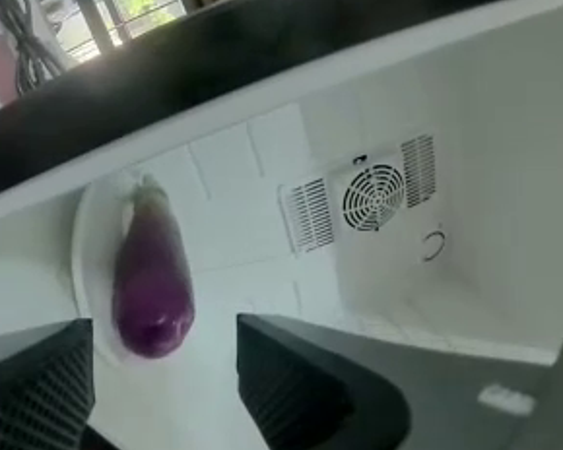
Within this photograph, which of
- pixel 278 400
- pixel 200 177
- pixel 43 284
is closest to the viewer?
pixel 278 400

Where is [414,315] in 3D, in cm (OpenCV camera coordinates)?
(19.4, 12.8, 44.4)

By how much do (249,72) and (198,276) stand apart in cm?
32.0

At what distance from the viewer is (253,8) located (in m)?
0.061

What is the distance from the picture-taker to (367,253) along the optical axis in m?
0.428

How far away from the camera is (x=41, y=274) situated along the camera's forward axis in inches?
4.09

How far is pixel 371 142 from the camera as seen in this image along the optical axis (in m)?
0.347

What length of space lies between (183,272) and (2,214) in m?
0.125

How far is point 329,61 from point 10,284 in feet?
0.450

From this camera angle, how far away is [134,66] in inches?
2.25

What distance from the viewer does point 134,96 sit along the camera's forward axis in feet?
0.198

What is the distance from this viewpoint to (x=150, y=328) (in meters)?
0.145

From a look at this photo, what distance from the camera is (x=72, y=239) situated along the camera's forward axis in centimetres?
12.4

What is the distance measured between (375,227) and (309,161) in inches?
5.54

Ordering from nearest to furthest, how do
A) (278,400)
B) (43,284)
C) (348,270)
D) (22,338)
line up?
(22,338) < (278,400) < (43,284) < (348,270)

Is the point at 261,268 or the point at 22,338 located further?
the point at 261,268

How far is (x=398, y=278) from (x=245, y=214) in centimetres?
27.7

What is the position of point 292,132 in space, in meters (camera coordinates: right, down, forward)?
(0.014, -0.095, 0.309)

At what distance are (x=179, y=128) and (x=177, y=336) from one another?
125 mm

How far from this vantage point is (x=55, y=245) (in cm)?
11.1

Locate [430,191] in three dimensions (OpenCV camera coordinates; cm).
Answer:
(20.2, -4.0, 41.4)

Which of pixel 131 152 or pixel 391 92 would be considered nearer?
pixel 131 152

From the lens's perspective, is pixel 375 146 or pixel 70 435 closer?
pixel 70 435
